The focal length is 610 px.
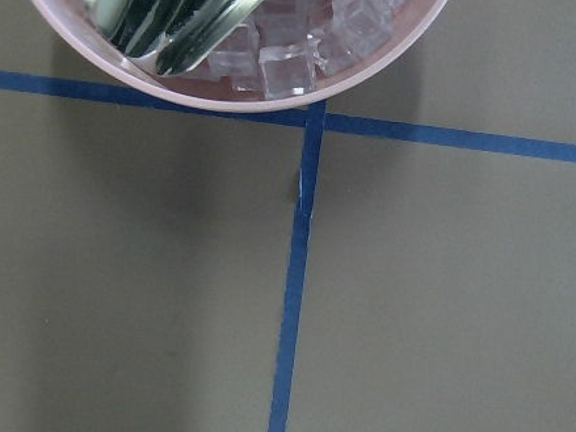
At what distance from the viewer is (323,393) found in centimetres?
34.0

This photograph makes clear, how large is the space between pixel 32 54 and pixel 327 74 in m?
0.168

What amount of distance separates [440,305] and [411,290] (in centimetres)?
1.9

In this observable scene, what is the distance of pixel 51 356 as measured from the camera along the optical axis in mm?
337

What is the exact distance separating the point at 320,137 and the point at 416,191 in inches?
2.46

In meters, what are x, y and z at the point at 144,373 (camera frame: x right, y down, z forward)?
(-0.079, 0.088, 0.338)

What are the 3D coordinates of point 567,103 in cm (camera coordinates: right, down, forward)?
(16.1, -6.5, 34.6)

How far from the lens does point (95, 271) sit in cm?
33.9

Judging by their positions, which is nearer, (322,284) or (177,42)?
(177,42)

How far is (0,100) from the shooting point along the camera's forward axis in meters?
0.339

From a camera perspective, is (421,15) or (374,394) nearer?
(421,15)

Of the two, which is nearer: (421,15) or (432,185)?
(421,15)

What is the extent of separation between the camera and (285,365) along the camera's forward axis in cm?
34.0

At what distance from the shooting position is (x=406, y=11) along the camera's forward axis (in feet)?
0.938

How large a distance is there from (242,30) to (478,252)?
0.178 metres

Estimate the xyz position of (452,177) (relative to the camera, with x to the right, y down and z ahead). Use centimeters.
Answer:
(9.4, -2.2, 34.4)

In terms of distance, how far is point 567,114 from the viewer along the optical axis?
0.346 metres

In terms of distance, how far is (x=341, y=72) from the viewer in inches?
11.65

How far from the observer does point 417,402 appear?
34.1cm

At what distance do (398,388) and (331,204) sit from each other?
0.111 meters

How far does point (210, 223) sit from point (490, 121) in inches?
6.67
